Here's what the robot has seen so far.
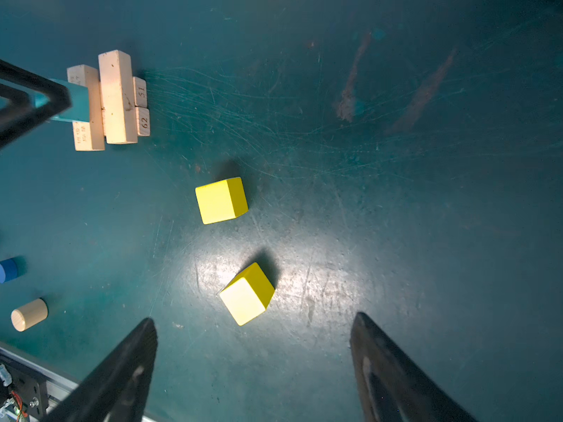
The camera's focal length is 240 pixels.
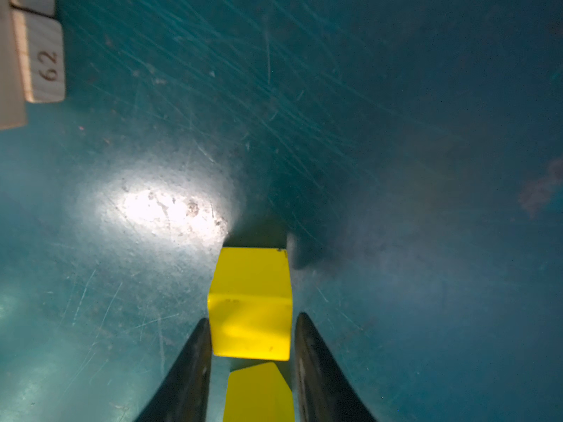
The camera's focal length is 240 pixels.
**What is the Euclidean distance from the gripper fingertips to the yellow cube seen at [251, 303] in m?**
0.018 m

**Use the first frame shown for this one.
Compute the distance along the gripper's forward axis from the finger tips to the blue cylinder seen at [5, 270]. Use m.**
0.206 m

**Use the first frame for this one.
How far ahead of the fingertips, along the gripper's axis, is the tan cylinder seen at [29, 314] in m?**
0.164 m

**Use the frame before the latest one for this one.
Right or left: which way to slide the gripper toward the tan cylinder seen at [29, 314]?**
Left

